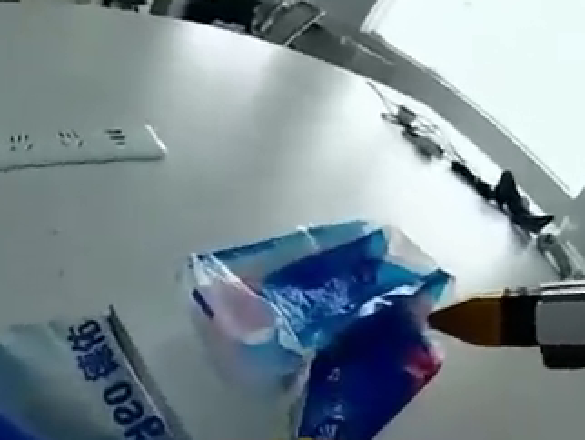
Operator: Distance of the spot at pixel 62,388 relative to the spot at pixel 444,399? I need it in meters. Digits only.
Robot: 0.244
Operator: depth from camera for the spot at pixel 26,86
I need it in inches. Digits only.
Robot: 11.8
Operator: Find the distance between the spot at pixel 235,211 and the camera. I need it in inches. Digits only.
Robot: 11.5
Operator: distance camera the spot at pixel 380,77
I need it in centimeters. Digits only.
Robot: 219.0
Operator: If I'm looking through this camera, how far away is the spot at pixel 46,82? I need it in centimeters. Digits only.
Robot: 32.0
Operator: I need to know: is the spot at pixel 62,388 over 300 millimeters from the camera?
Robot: no
